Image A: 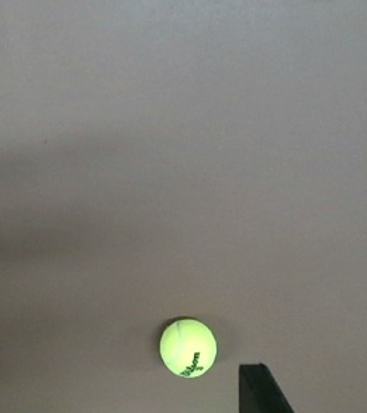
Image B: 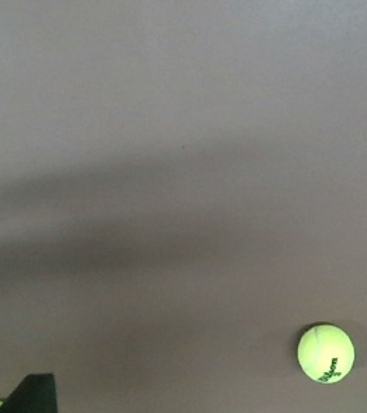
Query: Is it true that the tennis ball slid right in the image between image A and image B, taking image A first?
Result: yes
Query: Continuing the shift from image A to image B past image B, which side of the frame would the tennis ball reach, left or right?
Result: right
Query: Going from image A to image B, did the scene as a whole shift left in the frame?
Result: no
